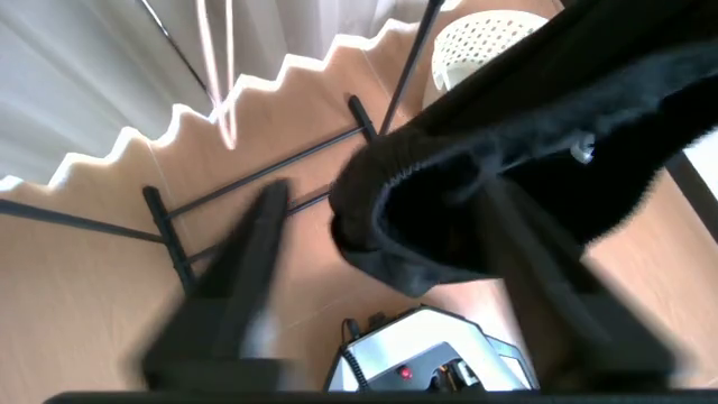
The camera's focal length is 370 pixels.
Input: Depth reading at point 144,218? A rough figure will do. Don't use digits.
Output: One hundred eighteen centimetres
Input: Calculate the distance from point 320,285 to point 144,218. A rough figure will do. Don't use digits.
Output: Sixty-one centimetres
Input: What's farther from the viewpoint: point 662,285 or point 73,348?
Output: Point 662,285
Input: How far do you reckon point 661,321 is from point 662,285? A rough figure will do. Don't use digits.
Output: Twelve centimetres
